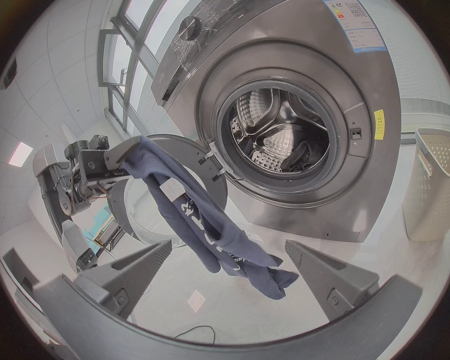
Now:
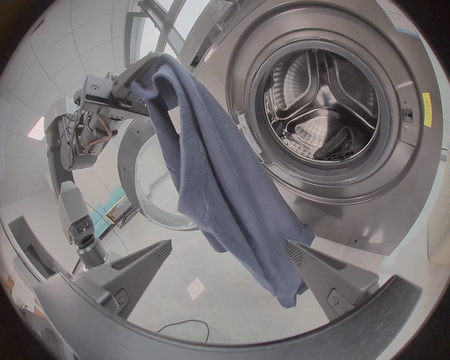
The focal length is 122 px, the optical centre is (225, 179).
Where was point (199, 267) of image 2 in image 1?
[194, 277]
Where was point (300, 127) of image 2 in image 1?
[267, 140]
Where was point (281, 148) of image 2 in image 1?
[250, 166]
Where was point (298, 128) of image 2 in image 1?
[266, 140]
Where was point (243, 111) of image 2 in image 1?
[213, 140]
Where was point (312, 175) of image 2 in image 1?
[277, 187]
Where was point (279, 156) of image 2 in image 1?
[248, 174]
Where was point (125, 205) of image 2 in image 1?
[112, 227]
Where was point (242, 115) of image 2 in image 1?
[213, 143]
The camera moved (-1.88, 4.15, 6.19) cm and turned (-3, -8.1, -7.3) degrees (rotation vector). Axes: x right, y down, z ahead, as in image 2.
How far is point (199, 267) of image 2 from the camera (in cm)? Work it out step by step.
In image 1: (194, 277)
Lens distortion: too large to triangulate
Depth by eye ≈ 57.2 cm
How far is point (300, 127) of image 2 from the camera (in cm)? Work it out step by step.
In image 1: (267, 140)
Lens distortion: too large to triangulate
Depth by eye ≈ 48.0 cm
